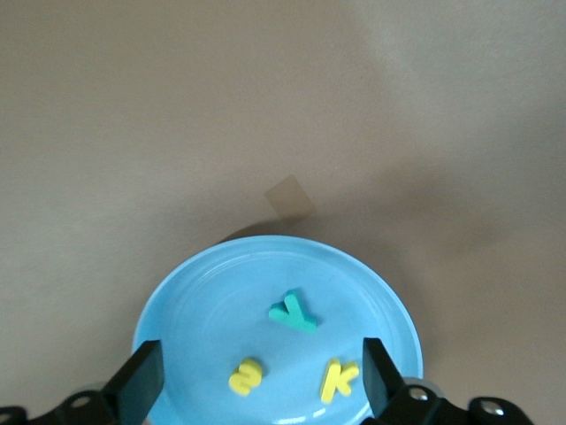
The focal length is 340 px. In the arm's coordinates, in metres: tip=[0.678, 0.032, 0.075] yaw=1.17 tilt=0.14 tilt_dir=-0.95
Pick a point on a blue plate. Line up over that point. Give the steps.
Blue plate: at (177, 302)
Spot straight below the gripper: (279, 283)
Gap right in the image ≈ -0.071 m
Gap up in the image ≈ -0.012 m
Image right, in the arm's axes = (cos(yaw), sin(yaw)) = (cos(1.17), sin(1.17)) = (0.390, 0.921)
Image up, in the arm's axes = (-sin(yaw), cos(yaw)) = (-0.921, 0.390)
Move = gap right × image right + gap up × image up = -0.071 × (0.390, 0.921) + (-0.012) × (-0.921, 0.390) = (-0.017, -0.070) m
New position = tip + move = (0.678, 0.032) + (-0.017, -0.070) = (0.661, -0.038) m
Length of the move = √((-0.017)² + (-0.070)²) = 0.072 m
Lined up before moving (within 0.02 m)? 0.072 ≥ 0.02, so no
